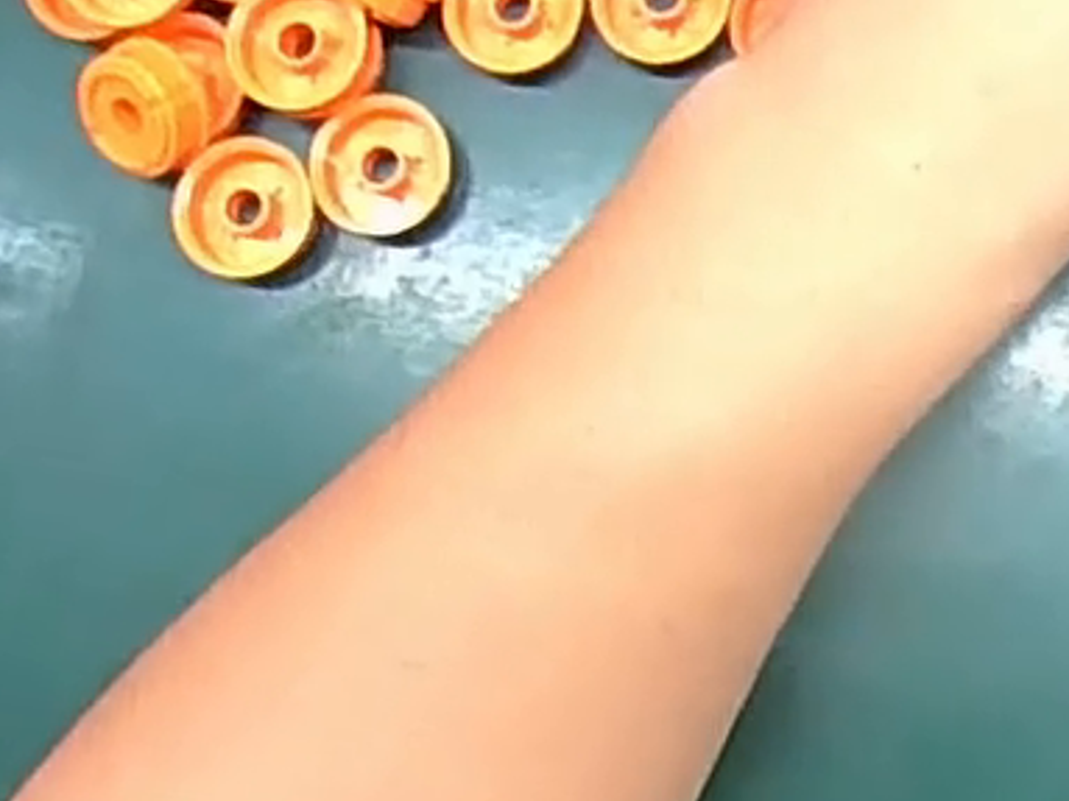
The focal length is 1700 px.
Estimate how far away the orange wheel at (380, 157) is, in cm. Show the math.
Opposite edges: (306, 164), (453, 164)
Actual size ~ 2.7 cm
Apparent size = 453 - 306 = 147 px
Distance from the camera = focal length * actual size / apparent size = 1700 * 2.7 / 147 = 31.2 cm
